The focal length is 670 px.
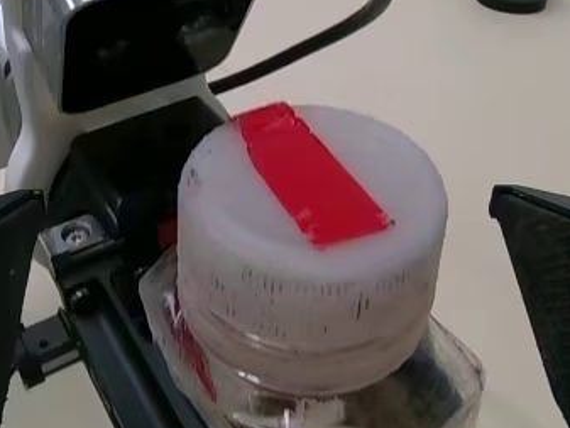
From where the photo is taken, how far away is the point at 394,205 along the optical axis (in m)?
0.102

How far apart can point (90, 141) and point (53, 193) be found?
20mm

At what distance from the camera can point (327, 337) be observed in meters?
0.099

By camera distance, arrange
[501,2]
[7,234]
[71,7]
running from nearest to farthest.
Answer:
[7,234] < [71,7] < [501,2]

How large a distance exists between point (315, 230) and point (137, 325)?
2.16 inches

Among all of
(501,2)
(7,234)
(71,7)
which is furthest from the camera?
(501,2)

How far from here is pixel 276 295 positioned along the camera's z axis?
0.095 metres

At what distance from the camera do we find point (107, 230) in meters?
0.149

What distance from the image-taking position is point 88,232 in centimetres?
14.9

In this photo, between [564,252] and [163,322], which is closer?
[564,252]

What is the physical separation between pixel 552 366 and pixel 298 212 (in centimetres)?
3.9

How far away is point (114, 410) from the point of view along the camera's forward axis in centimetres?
12.5

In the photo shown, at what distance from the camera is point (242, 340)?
0.103 meters

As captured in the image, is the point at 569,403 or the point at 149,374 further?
the point at 149,374

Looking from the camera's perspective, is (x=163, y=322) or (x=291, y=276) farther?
(x=163, y=322)

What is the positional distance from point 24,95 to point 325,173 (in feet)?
0.267

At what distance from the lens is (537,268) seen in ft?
0.317

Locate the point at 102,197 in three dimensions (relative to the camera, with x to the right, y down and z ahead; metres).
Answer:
(-0.041, -0.004, 0.148)

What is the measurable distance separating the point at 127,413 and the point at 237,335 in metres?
0.034

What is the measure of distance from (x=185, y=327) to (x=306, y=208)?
0.108ft

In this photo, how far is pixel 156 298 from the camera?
127 millimetres

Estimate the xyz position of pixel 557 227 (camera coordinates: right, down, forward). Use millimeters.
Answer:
(35, 2, 92)

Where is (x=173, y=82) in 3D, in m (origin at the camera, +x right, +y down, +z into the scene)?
(-0.026, -0.031, 0.151)
